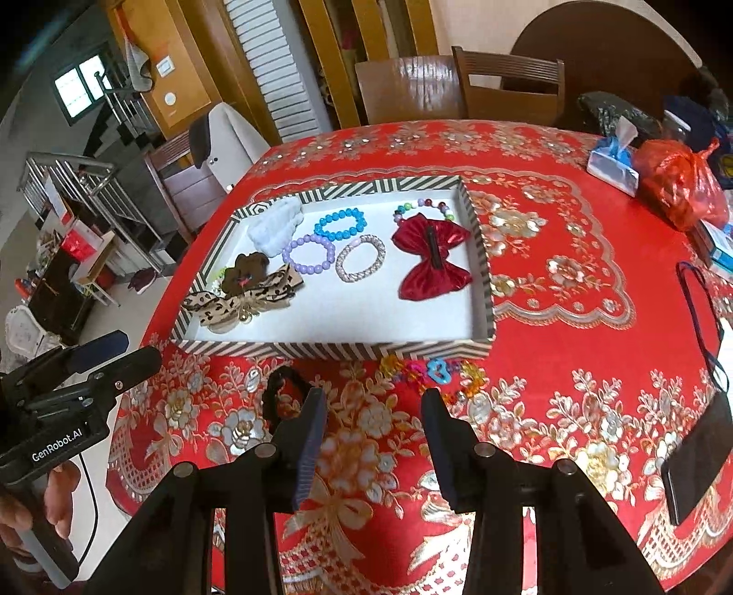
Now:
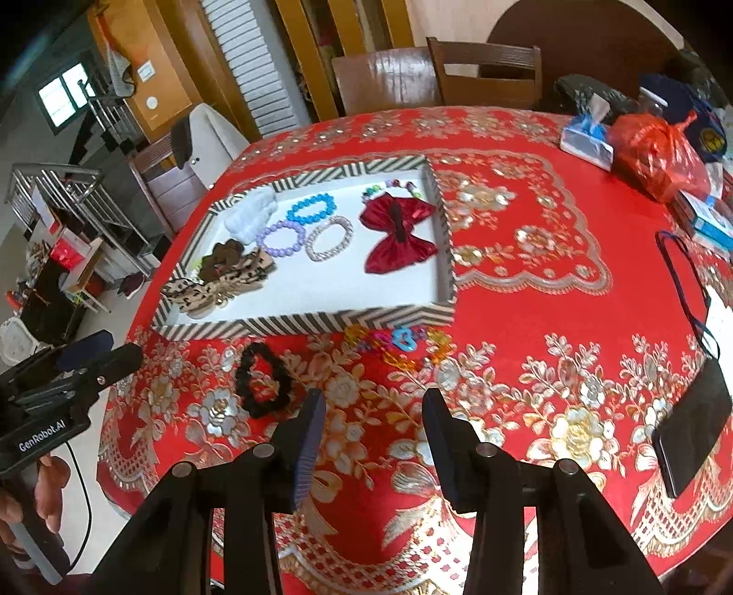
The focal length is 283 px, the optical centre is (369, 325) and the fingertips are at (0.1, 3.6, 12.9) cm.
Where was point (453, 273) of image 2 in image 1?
[491, 307]
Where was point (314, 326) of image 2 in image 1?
[346, 352]
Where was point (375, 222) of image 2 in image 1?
[409, 245]
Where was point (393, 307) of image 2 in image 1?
[433, 342]
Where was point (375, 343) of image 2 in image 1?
[411, 375]
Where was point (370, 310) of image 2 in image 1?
[410, 343]
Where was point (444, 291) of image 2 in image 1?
[479, 323]
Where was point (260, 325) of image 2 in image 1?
[290, 348]
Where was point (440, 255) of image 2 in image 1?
[475, 284]
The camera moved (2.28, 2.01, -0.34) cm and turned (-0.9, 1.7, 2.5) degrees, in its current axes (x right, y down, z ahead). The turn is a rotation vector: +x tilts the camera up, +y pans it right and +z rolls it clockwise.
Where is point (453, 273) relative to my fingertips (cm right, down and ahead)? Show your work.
In image 1: (491, 307)
Lens distortion: too large to triangulate
Estimated depth ≈ 20.3 cm
Right of the camera ≈ 6.3 cm
Down from the camera ≈ -3.9 cm
From the fingertips = (right, down, depth) − fingertips = (6.3, -3.9, 20.3) − (0.1, 3.6, 12.9) = (6.2, -7.5, 7.4) cm
Would the fingertips close on that exact spot? no
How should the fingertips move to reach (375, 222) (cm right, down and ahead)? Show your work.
In image 1: (409, 245)
Lens distortion: small
With the camera's turn undone = (409, 245) rotated by (0.9, -1.7, -2.5) degrees = (397, 239)
Parallax in x = 397 − 375 = 22 px
Pixels from centre = 397 − 369 = 28 px
Depth = (focal length × move right − pixels from centre × move ahead) ÷ parallax = (283 × 2.28 − 28 × (-0.34)) ÷ 22 = (645.24 − (-9.52)) ÷ 22 = 654.76 ÷ 22 = 29.8 cm
Right of the camera ≈ 0.7 cm
Down from the camera ≈ -11.3 cm
From the fingertips = (right, down, depth) − fingertips = (0.7, -11.3, 29.8) − (0.1, 3.6, 12.9) = (0.6, -14.9, 16.9) cm
Would the fingertips close on that exact spot? no
